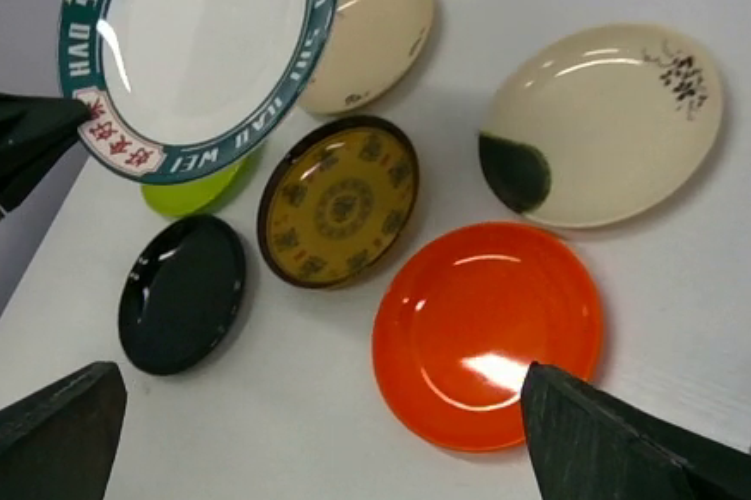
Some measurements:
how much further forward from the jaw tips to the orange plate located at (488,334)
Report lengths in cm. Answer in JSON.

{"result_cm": 17.7}

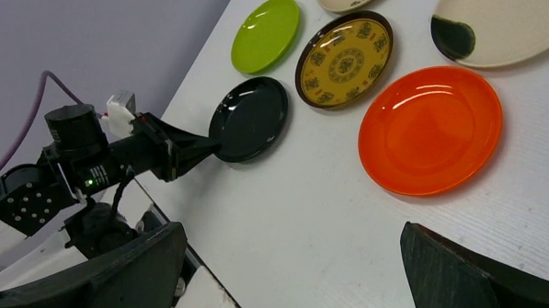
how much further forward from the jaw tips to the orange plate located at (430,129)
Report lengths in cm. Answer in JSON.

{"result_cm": 21.5}

